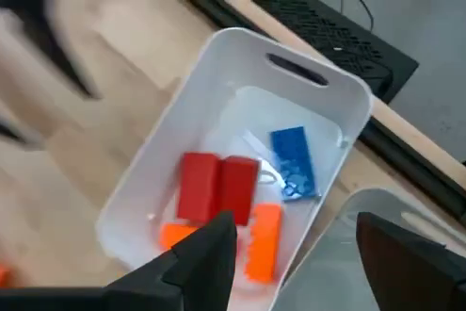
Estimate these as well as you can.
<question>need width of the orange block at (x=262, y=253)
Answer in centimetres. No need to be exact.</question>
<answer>2 centimetres.</answer>
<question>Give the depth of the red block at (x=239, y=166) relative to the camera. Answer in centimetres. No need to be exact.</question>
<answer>28 centimetres.</answer>
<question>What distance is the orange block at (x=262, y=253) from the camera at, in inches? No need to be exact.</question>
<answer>10 inches.</answer>
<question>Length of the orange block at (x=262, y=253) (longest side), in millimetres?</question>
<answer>64 millimetres.</answer>
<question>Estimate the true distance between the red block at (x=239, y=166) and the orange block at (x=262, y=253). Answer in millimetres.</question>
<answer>78 millimetres.</answer>
